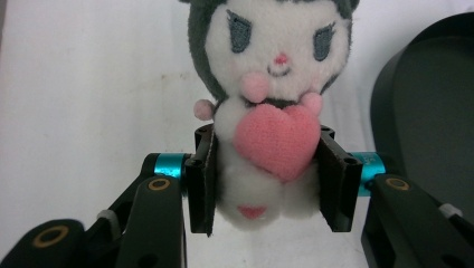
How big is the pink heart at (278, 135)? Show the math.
Actual size ≈ 2.5 cm
Opposite edges: (258, 167), (298, 105)
Size in the image = √((298 − 258)² + (167 − 105)²) = 74 px
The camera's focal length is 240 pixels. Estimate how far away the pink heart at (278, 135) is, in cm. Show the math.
Depth = focal length × actual size ÷ size in the image = 240 × 2.5 ÷ 74 = 8.1 cm
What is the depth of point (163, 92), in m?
0.20
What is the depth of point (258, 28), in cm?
7.3
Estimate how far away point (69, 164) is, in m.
0.19
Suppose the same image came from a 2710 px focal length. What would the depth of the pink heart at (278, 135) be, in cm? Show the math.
Depth = focal length × actual size ÷ size in the image = 2710 × 2.5 ÷ 74 = 91.6 cm
